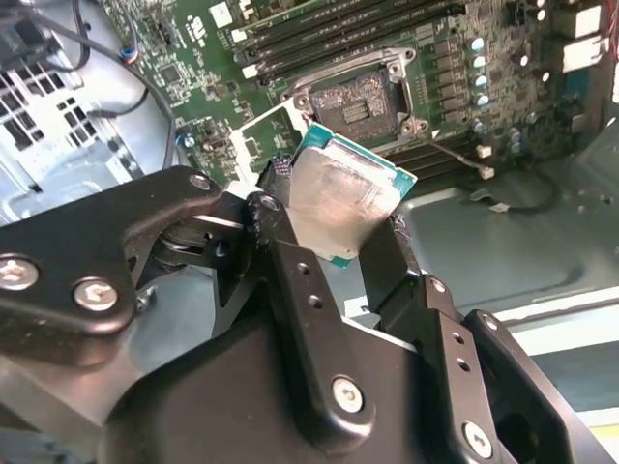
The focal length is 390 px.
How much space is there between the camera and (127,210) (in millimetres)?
80

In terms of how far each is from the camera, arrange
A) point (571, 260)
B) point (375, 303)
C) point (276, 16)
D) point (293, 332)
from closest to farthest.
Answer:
point (293, 332) → point (375, 303) → point (571, 260) → point (276, 16)

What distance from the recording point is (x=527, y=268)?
0.24 m

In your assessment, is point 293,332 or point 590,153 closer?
point 293,332

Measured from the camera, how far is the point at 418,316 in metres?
0.11

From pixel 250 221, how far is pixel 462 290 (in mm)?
190

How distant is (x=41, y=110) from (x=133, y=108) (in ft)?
0.20

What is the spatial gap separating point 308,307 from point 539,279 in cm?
21.3

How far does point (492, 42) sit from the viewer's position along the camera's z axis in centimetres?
26.6

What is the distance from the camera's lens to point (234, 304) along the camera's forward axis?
0.324ft

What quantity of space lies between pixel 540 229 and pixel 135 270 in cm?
27.0

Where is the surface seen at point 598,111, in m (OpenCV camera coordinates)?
(0.204, -0.083, 0.266)

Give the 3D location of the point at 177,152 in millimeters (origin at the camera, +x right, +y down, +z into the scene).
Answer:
(-112, -67, 331)

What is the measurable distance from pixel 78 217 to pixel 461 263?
0.25 metres

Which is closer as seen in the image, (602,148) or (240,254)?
(240,254)

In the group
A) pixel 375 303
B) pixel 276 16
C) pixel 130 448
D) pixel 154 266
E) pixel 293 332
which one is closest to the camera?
pixel 130 448

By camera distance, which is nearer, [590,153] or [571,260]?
[571,260]

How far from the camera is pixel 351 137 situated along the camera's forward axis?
305 mm

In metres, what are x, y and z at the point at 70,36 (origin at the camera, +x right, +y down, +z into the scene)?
(-0.156, -0.128, 0.250)

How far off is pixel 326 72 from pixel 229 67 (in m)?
0.07

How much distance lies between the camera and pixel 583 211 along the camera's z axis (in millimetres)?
260

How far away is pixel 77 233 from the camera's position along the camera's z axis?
2.71 inches

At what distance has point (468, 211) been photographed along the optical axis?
31.1cm
